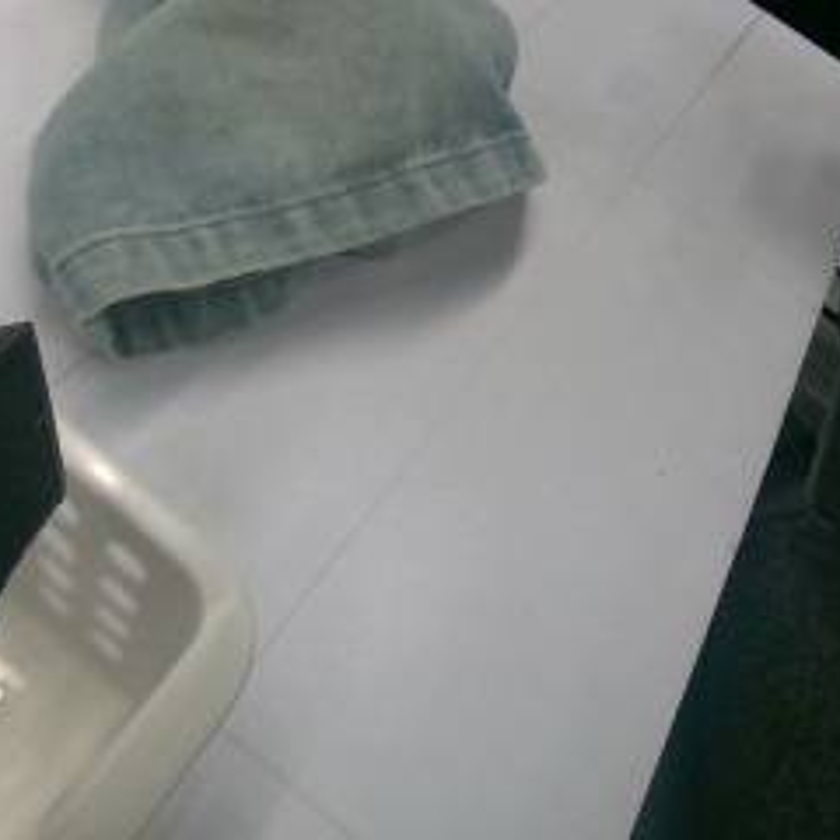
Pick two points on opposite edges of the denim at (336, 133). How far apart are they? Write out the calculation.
Physical span ≈ 15.0 cm
Edge pixels: (29, 198), (505, 98)
Apparent span = sqrt((505 - 29)^2 + (198 - 98)^2) = 486 px
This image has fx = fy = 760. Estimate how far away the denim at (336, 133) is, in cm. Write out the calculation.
Depth = focal length * physical span / apparent span = 760 * 15.0 / 486 = 23.5 cm
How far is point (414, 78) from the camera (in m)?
0.228
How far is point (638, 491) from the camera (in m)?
0.263
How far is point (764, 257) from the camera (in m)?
0.362
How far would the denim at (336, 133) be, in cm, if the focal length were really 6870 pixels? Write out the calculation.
Depth = focal length * physical span / apparent span = 6870 * 15.0 / 486 = 212.0 cm
